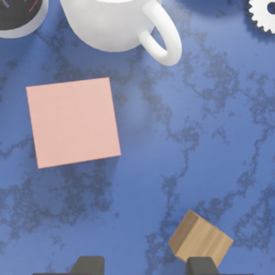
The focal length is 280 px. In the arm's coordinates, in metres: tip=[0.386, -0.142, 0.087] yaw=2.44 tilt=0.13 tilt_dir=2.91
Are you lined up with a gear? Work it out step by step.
Gear: at (268, 19)
Going straight down, the gripper lands at: (134, 222)
Offset right in the picture ≈ 0.115 m
Offset up in the picture ≈ 0.182 m
Picture right, in the arm's axes = (cos(yaw), sin(yaw)) = (cos(2.44), sin(2.44)) = (-0.764, 0.645)
Picture up, in the arm's axes = (-sin(yaw), cos(yaw)) = (-0.645, -0.764)
Move = offset right × picture right + offset up × picture up = 0.115 × (-0.764, 0.645) + 0.182 × (-0.645, -0.764) = (-0.205, -0.065) m
Target = tip + move = (0.386, -0.142) + (-0.205, -0.065) = (0.181, -0.207) m
Length of the move = √((-0.205)² + (-0.065)²) = 0.215 m
Lined up (within 0.02 m)? 0.215 ≥ 0.02, so no
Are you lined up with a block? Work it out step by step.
Block: at (199, 239)
Going straight down, the gripper lands at: (134, 222)
Offset right in the picture ≈ 0.047 m
Offset up in the picture ≈ -0.004 m
Picture right, in the arm's axes = (cos(yaw), sin(yaw)) = (cos(2.44), sin(2.44)) = (-0.764, 0.645)
Picture up, in the arm's axes = (-sin(yaw), cos(yaw)) = (-0.645, -0.764)
Move = offset right × picture right + offset up × picture up = 0.047 × (-0.764, 0.645) + (-0.004) × (-0.645, -0.764) = (-0.033, 0.033) m
Target = tip + move = (0.386, -0.142) + (-0.033, 0.033) = (0.353, -0.109) m
Length of the move = √((-0.033)² + 0.033²) = 0.047 m
Lined up (within 0.02 m)? 0.047 ≥ 0.02, so no
